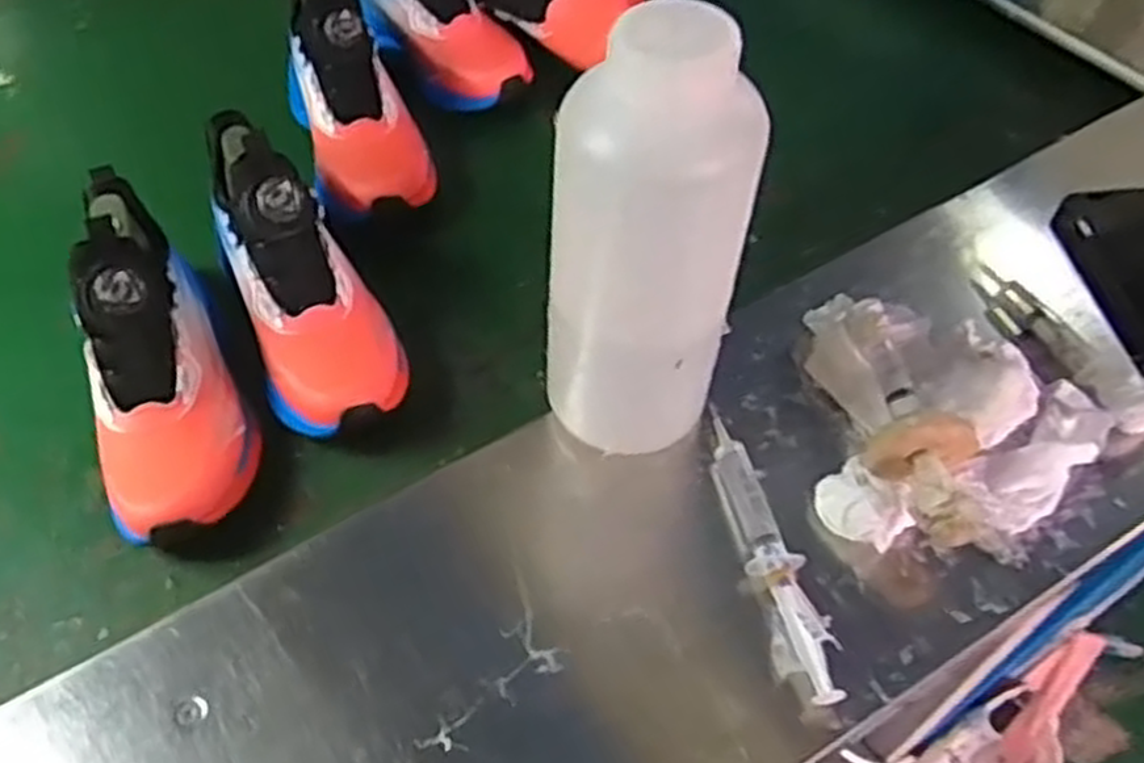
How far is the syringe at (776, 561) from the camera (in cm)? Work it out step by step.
Opposite edges: (715, 410), (815, 707)
Real span ≈ 16.9 cm
Apparent span = √((815 − 715)² + (707 − 410)²) = 313 px
Focal length ≈ 980 px
Distance from the camera = focal length × real span / apparent span = 980 × 16.9 / 313 = 52.9 cm
